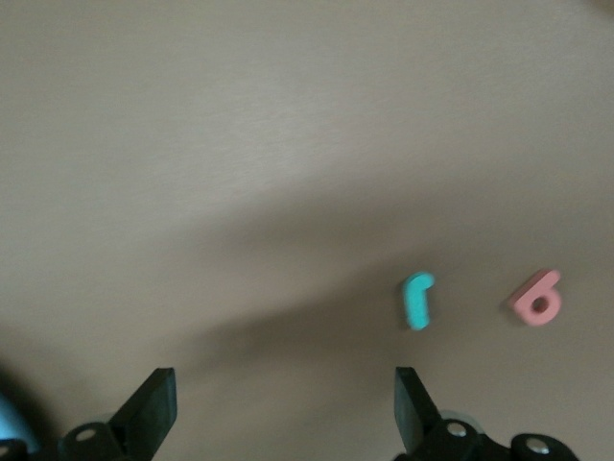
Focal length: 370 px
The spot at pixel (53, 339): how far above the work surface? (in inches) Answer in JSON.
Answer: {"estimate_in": 0}
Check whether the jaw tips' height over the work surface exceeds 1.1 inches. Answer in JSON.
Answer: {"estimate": true}
